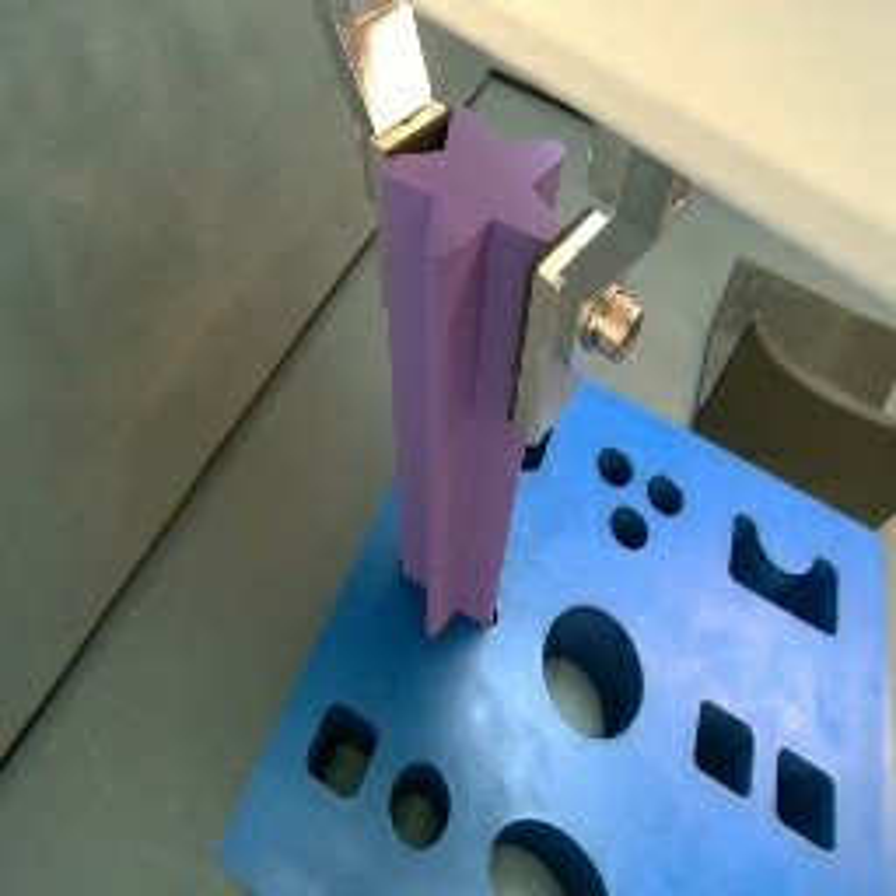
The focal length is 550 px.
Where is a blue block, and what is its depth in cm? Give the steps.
Position in the image: (729, 628)
Edge pixels: (320, 640), (883, 640)
Size in the image = 883 - 320 = 563 px
True size ~ 25.4 cm
Distance = focal length * true size / size in the image = 550 * 25.4 / 563 = 24.8 cm
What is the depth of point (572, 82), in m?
0.081
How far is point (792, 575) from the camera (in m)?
0.261
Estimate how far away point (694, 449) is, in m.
0.288
